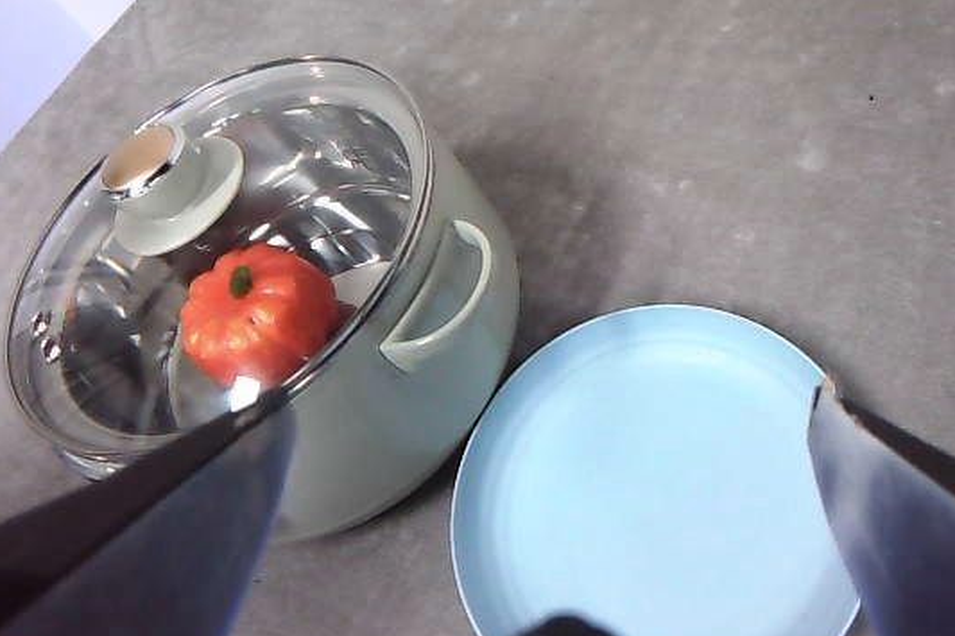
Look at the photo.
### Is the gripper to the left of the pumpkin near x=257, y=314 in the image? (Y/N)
N

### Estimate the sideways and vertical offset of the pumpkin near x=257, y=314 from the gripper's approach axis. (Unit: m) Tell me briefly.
Go 0.150 m left and 0.106 m down.

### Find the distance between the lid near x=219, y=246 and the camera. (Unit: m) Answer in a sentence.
From the viewpoint of this photo, the lid near x=219, y=246 is 0.483 m away.

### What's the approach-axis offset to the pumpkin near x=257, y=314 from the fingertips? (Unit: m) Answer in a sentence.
Moving straight along its axis, the tool tip reaches the level of the pumpkin near x=257, y=314 after 0.258 m.

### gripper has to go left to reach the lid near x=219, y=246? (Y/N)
Y

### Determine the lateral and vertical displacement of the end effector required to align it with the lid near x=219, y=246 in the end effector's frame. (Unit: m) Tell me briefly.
You'd move 0.198 m left and 0.099 m down.

